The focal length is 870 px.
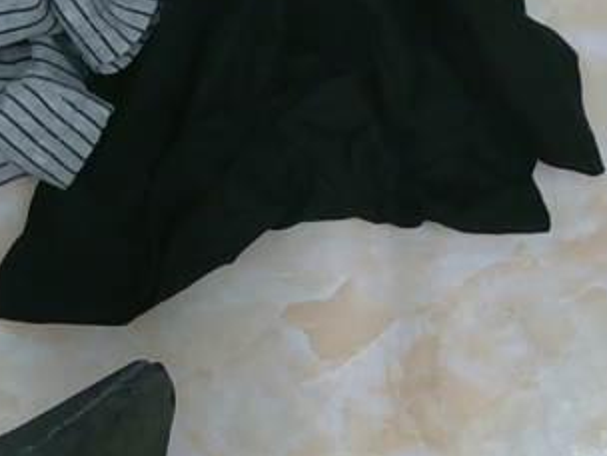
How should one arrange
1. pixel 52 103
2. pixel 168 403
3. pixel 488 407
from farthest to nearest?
1. pixel 488 407
2. pixel 52 103
3. pixel 168 403

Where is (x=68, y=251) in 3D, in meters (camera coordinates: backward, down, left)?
(-0.319, 0.009, 0.082)

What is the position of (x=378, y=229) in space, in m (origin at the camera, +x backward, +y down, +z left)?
(-0.342, 0.001, -0.031)

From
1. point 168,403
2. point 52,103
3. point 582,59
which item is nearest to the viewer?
point 168,403

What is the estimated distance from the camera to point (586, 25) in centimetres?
36.3

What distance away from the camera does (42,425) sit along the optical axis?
0.388ft

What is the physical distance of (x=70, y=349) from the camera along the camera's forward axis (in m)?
0.328

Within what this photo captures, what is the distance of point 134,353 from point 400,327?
101 millimetres

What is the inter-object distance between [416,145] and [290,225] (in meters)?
0.057

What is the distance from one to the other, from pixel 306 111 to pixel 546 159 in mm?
92

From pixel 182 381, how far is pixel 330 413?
57mm

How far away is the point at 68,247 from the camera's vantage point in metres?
0.319

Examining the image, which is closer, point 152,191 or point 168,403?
point 168,403

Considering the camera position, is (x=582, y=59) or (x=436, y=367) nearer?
(x=436, y=367)

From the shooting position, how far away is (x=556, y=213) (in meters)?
0.347

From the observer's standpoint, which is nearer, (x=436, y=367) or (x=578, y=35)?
(x=436, y=367)

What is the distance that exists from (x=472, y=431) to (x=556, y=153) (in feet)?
0.367

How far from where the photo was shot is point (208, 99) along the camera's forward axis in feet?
1.033

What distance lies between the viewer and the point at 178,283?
1.031 feet

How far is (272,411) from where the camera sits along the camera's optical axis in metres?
0.327

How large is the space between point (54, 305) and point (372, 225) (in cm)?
12.1

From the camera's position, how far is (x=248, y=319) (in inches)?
13.12

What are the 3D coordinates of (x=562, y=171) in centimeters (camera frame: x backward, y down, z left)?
(-35.0, -2.4, -10.8)
